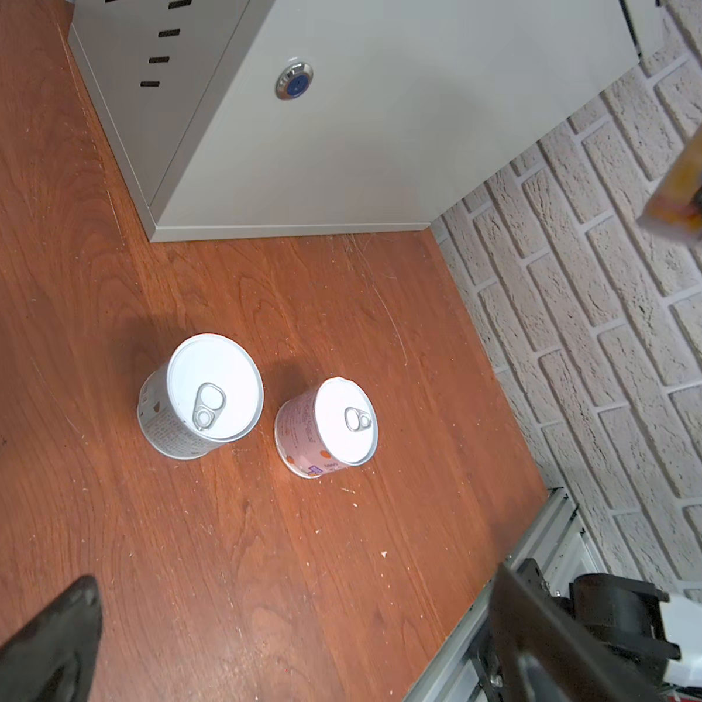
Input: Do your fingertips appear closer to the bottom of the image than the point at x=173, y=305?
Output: Yes.
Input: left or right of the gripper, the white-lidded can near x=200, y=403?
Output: Should be left.
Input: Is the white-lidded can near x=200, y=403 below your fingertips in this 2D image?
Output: No.
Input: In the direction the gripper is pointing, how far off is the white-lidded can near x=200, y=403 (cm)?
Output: Looks like 17.1 cm.
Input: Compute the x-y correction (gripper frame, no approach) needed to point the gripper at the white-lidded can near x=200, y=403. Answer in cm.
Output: You'd move 6.4 cm left and 5.5 cm down.
